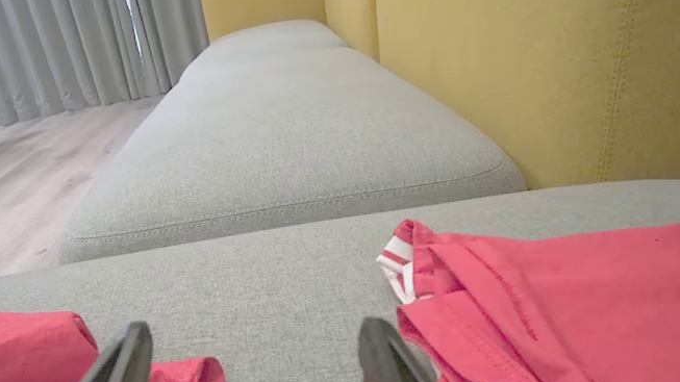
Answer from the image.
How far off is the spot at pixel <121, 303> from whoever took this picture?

0.304m.

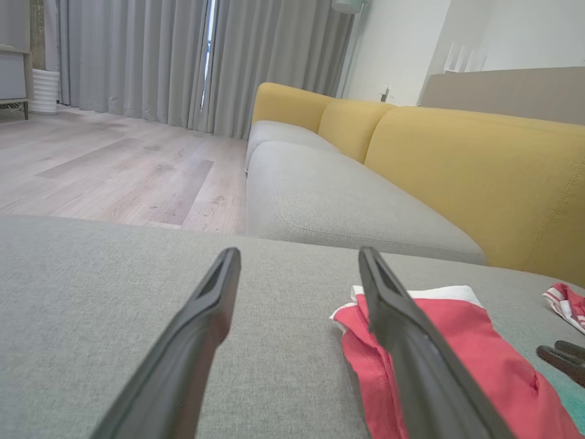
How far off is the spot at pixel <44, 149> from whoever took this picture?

1.734m.

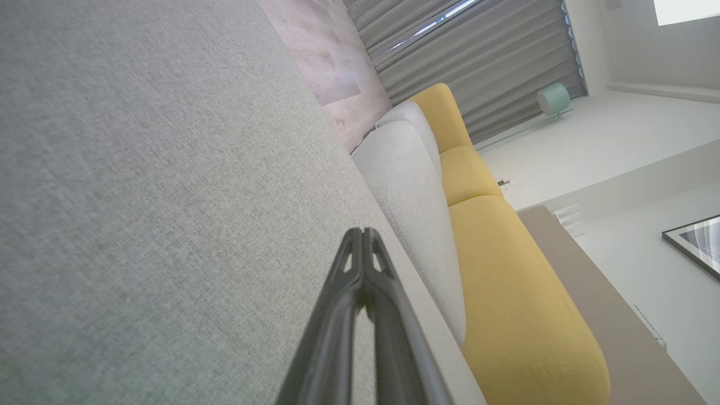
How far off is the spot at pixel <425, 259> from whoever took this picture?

0.693m.

